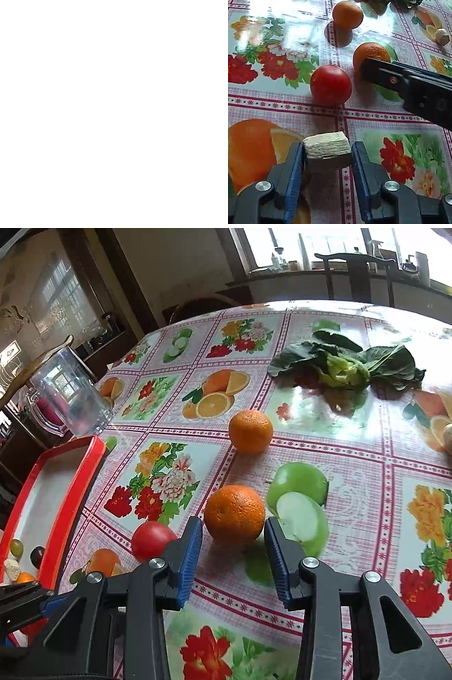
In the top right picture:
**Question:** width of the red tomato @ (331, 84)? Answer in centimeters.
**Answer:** 3 cm

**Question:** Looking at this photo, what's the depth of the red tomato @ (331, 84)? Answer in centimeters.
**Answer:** 15 cm

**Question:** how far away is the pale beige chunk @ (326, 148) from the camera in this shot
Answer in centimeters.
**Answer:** 11 cm

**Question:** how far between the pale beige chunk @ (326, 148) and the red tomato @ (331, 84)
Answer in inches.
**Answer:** 2 in

